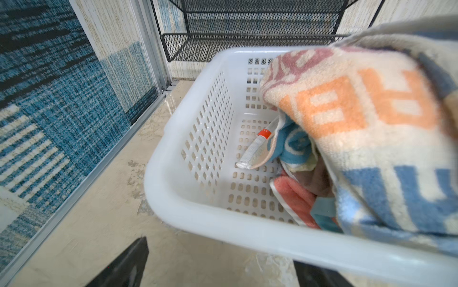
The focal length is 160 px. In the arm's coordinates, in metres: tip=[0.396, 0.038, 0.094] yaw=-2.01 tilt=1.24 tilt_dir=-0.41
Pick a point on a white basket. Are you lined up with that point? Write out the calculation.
White basket: pixel (189, 154)
Going straight down, the gripper lands at: (224, 260)
Gap right in the image ≈ -0.026 m
Gap up in the image ≈ 0.063 m
Image right, in the arm's axes = (cos(yaw), sin(yaw)) = (cos(-2.01), sin(-2.01)) = (-0.425, -0.905)
Image up, in the arm's axes = (-sin(yaw), cos(yaw)) = (0.905, -0.425)
Move = gap right × image right + gap up × image up = -0.026 × (-0.425, -0.905) + 0.063 × (0.905, -0.425) = (0.068, -0.003) m
Target = tip + move = (0.396, 0.038) + (0.068, -0.003) = (0.464, 0.035) m
Length of the move = √(0.068² + (-0.003)²) = 0.068 m
Lined up (within 0.02 m)? 0.068 ≥ 0.02, so no
